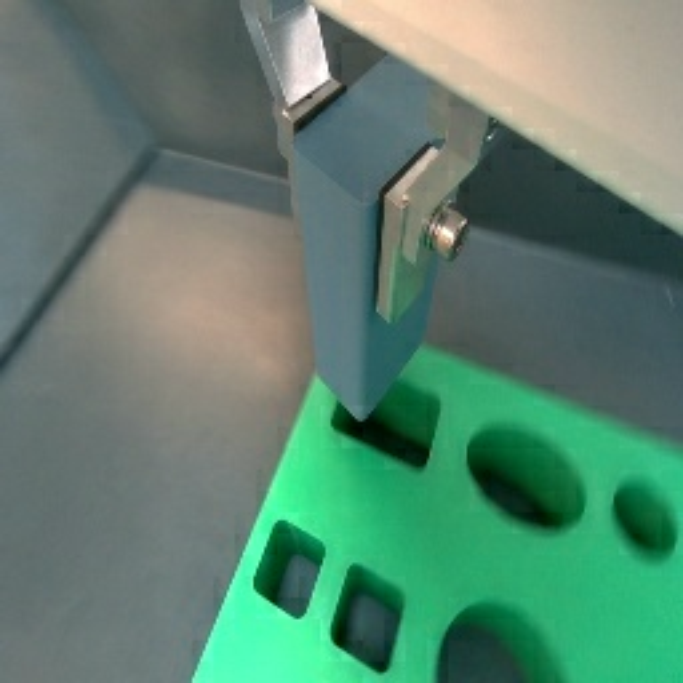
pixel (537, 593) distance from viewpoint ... 17.9 centimeters
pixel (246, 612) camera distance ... 18.5 centimeters
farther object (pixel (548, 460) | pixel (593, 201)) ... pixel (593, 201)
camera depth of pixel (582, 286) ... 30.9 centimeters
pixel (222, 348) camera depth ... 30.8 centimeters
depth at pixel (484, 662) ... 20.8 centimeters
